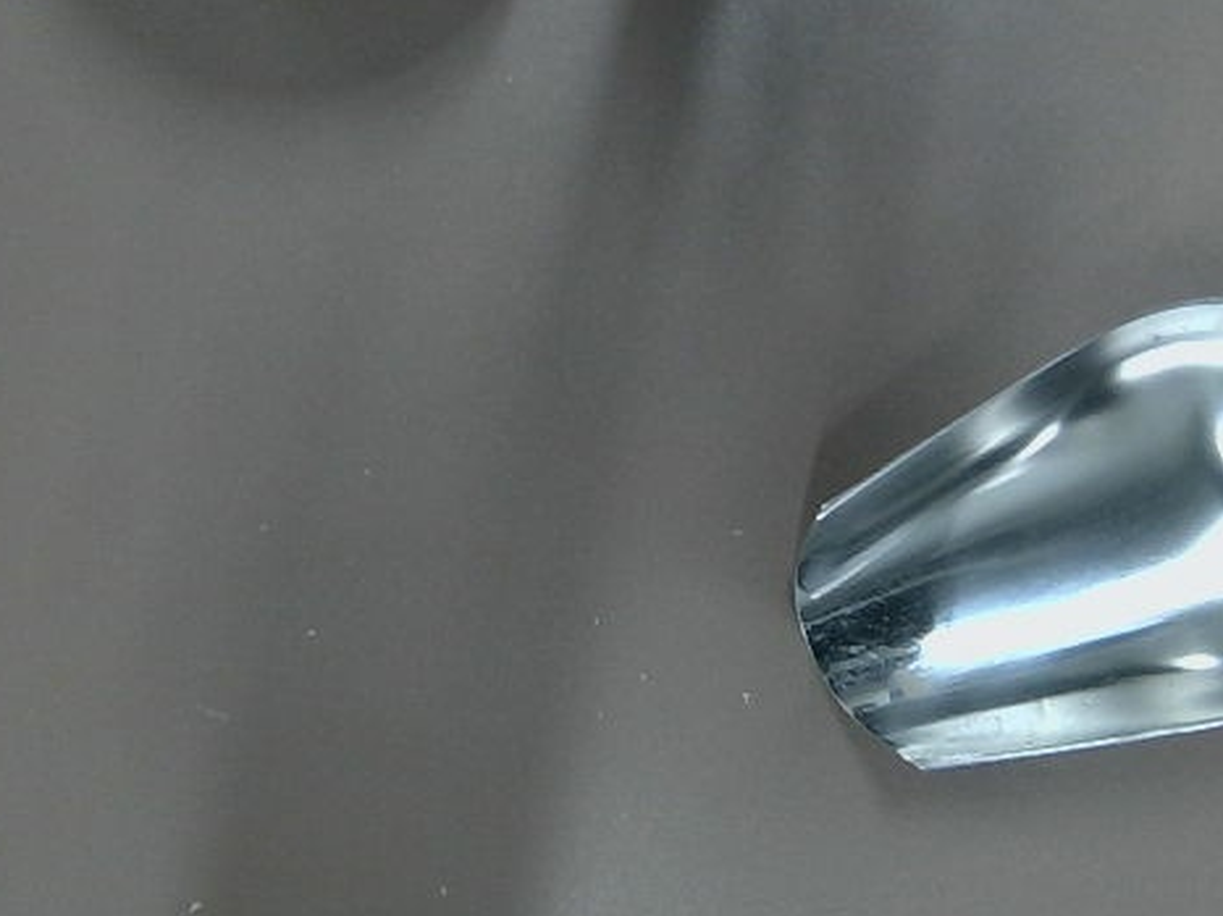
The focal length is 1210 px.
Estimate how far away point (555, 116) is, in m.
0.325
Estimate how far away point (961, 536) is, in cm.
30.3
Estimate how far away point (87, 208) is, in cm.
32.4
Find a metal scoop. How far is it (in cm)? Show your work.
Position in the image: (1137, 531)
Edges: (1108, 331), (1177, 732)
Size in the image = √((1177 - 1108)² + (732 - 331)²) = 407 px
Real size ≈ 9.8 cm
Depth = focal length · real size / size in the image = 1210 · 9.8 / 407 = 29.1 cm
